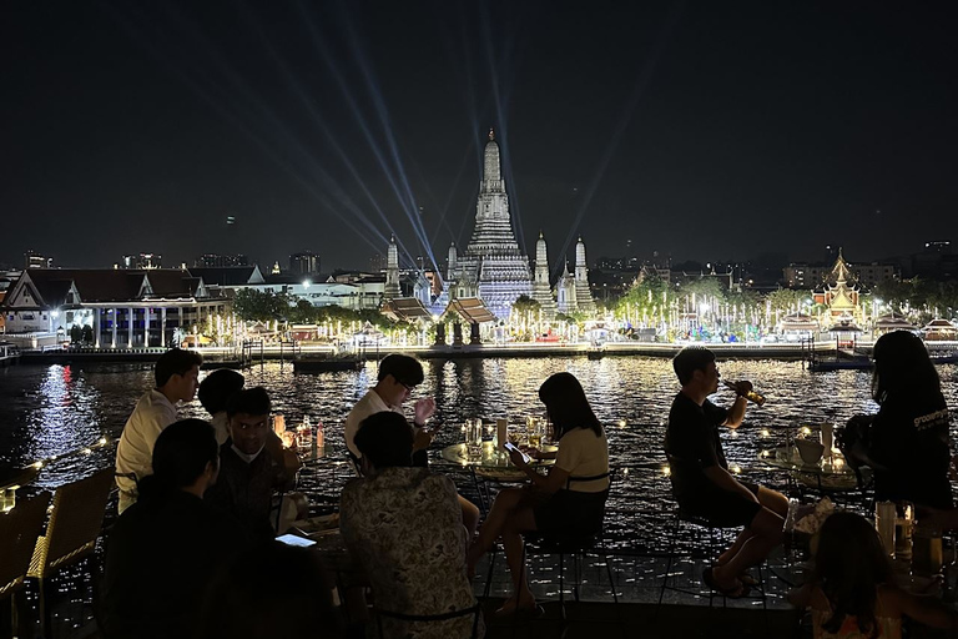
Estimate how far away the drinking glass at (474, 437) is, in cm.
642.6
